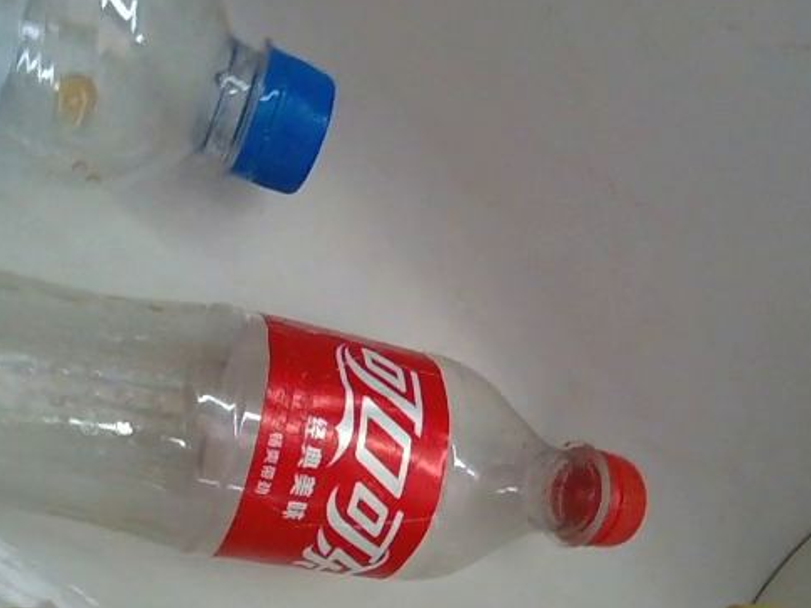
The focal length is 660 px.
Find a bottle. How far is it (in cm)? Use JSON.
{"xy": [208, 429], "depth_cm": 14.1}
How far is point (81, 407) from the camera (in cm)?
14.3
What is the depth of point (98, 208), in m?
0.171
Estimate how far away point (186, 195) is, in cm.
17.9
